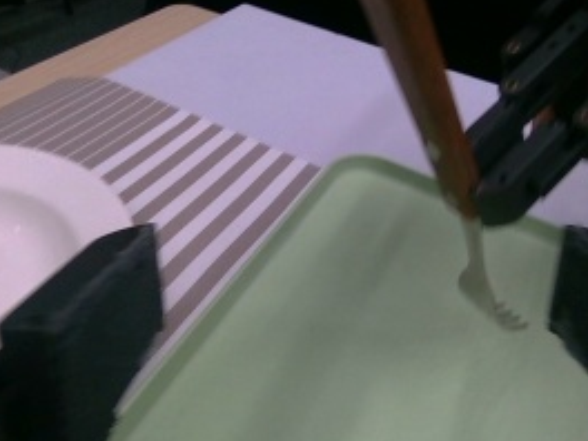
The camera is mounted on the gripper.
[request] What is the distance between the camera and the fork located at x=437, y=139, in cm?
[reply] 15.6
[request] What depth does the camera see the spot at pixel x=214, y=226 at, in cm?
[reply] 32.4
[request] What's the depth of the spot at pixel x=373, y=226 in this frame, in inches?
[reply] 13.0
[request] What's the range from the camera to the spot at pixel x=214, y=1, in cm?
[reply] 137.7
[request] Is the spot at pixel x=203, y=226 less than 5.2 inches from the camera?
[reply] No.
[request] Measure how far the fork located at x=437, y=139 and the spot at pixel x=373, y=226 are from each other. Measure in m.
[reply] 0.178
